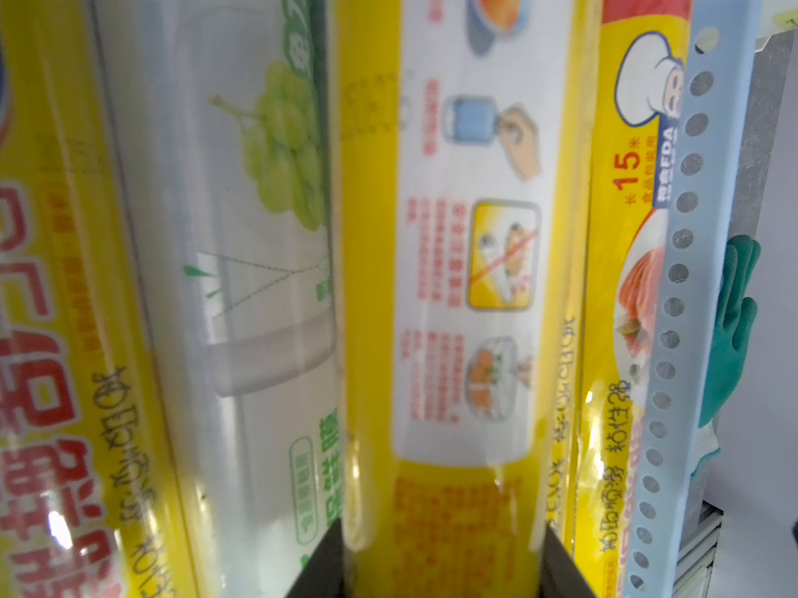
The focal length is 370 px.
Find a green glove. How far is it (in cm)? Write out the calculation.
Position in the image: (735, 313)
Endpoints: (722, 405), (748, 236)
Apparent span = sqrt((748 - 722)^2 + (405 - 236)^2) = 171 px
Real span ≈ 16.2 cm
Distance from the camera = focal length * real span / apparent span = 370 * 16.2 / 171 = 35.1 cm
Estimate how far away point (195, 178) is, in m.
0.084
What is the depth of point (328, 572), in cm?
6.3
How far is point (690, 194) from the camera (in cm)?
14.6
